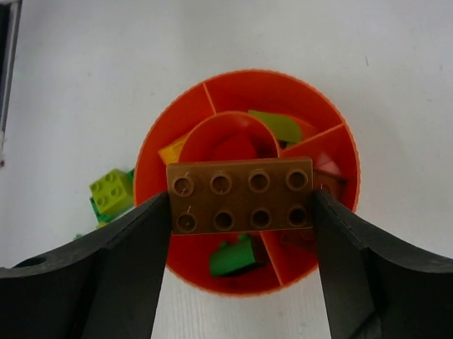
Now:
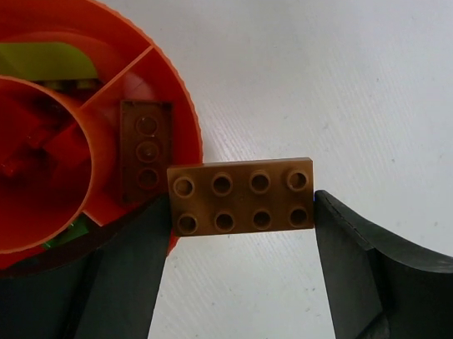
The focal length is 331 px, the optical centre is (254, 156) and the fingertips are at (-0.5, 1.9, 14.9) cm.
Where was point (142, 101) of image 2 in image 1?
[326, 173]
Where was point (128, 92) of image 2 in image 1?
[319, 164]
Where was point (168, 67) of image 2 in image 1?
[351, 146]
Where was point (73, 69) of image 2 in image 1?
[289, 134]
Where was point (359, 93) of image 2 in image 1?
out of view
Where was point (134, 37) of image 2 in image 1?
[333, 117]
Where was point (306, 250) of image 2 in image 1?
out of view
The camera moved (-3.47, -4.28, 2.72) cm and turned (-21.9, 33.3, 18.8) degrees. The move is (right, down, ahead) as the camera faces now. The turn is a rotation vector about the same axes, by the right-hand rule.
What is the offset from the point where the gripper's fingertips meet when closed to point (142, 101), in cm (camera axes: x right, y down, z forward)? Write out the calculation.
In image 1: (326, 173)
Lens distortion: small
Corrected for the turn = (326, 173) rotated by (21.9, -33.3, -18.8) degrees = (104, 46)
Shift in y = 46 - 101 = -55 px
Pixels from centre = 46 - 156 = -110 px
Depth = (focal length · move down - pixels from centre · move ahead) / shift = (331 · (-4.28) - (-110) · 2.72) / (-55) = (-1416.68 - (-299.2)) / (-55) = -1117.48 / (-55) = 20.3 cm
Right of the camera = (x - centre x) · depth / focal length = (142 - 254) · 20.3 / 331 = -6.9 cm
Down from the camera = (y - centre y) · depth / focal length = (101 - 156) · 20.3 / 331 = -3.4 cm
From the fingertips = (right, down, depth) - fingertips = (-6.9, -3.4, 20.3) - (-0.5, 1.9, 14.9) = (-6.4, -5.3, 5.4) cm
Between the fingers? no
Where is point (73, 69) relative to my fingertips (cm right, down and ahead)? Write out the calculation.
In image 1: (289, 134)
Lens distortion: small
Corrected for the turn = (289, 134) rotated by (21.9, -33.3, -18.8) degrees = (38, 7)
Shift in y = 7 - 69 = -62 px
Pixels from centre = 7 - 156 = -149 px
Depth = (focal length · move down - pixels from centre · move ahead) / shift = (331 · (-4.28) - (-149) · 2.72) / (-62) = (-1416.68 - (-405.28)) / (-62) = -1011.4 / (-62) = 16.3 cm
Right of the camera = (x - centre x) · depth / focal length = (73 - 254) · 16.3 / 331 = -8.9 cm
Down from the camera = (y - centre y) · depth / focal length = (69 - 156) · 16.3 / 331 = -4.3 cm
From the fingertips = (right, down, depth) - fingertips = (-8.9, -4.3, 16.3) - (-0.5, 1.9, 14.9) = (-8.4, -6.2, 1.4) cm
Between the fingers? no
